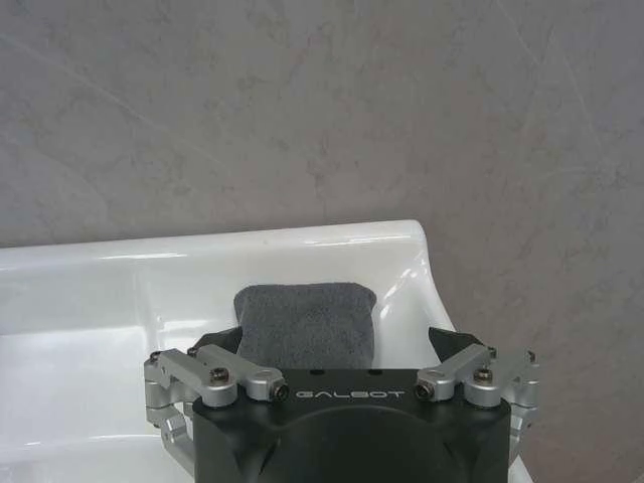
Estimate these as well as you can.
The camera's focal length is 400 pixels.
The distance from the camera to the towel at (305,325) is 10.5 inches.
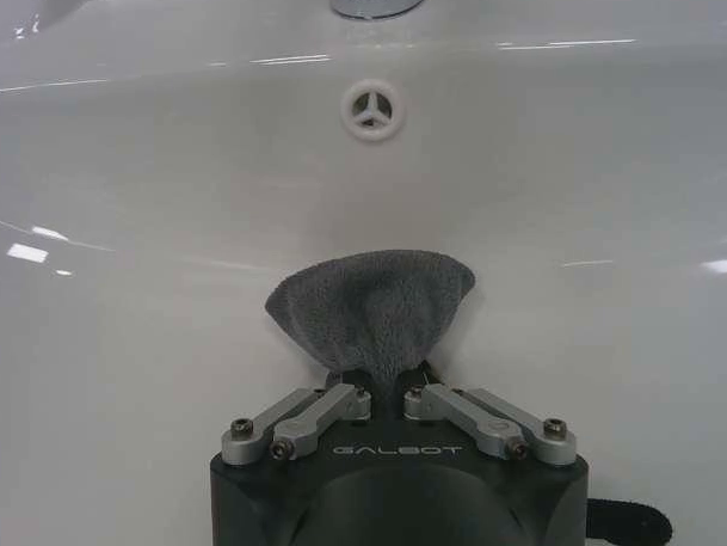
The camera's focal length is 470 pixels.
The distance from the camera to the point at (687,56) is 7.7 inches.
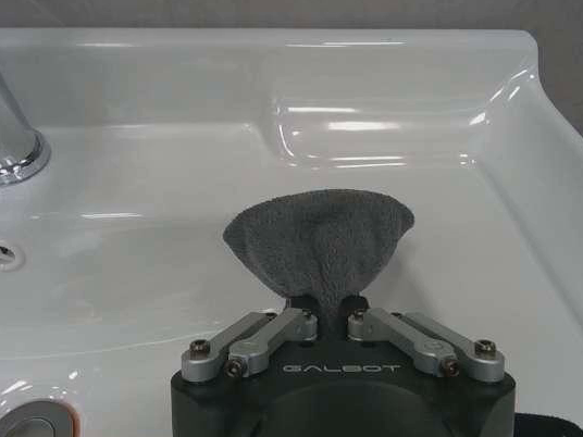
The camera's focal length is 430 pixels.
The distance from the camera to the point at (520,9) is 13.5 inches.
